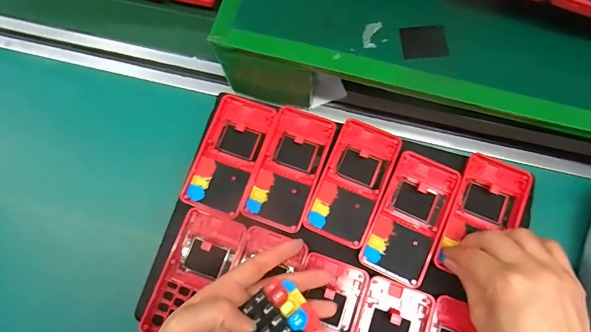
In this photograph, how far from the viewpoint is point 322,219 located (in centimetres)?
37.1

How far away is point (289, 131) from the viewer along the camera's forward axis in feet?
1.314

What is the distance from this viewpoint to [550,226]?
394 millimetres

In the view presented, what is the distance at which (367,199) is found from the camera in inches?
14.64

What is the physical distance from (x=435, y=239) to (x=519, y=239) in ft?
0.237

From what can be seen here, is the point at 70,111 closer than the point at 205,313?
No

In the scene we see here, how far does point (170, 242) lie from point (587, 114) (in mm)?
387

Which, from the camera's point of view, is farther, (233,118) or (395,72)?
(233,118)

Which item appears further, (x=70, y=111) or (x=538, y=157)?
(x=70, y=111)

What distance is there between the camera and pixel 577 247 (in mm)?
372

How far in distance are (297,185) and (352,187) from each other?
5.7 centimetres

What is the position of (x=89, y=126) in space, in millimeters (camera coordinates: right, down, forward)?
(-367, -70, 668)

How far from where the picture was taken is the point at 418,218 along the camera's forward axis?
37.5 centimetres

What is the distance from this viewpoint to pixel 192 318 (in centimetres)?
26.6

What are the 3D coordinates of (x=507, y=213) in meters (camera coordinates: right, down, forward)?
(0.211, 0.048, 0.374)

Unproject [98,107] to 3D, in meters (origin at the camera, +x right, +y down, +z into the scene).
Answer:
(-0.340, -0.102, 0.649)

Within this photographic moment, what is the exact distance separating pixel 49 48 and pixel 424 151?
47.2 cm

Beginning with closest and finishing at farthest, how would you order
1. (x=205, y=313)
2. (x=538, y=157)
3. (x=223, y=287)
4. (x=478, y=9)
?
(x=205, y=313) < (x=223, y=287) < (x=478, y=9) < (x=538, y=157)

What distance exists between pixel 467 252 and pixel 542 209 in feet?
0.512

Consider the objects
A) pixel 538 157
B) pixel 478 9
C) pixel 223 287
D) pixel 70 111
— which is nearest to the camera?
pixel 223 287

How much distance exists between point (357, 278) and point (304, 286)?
0.062 m

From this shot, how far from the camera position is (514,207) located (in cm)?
37.0

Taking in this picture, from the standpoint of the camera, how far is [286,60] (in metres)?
0.330
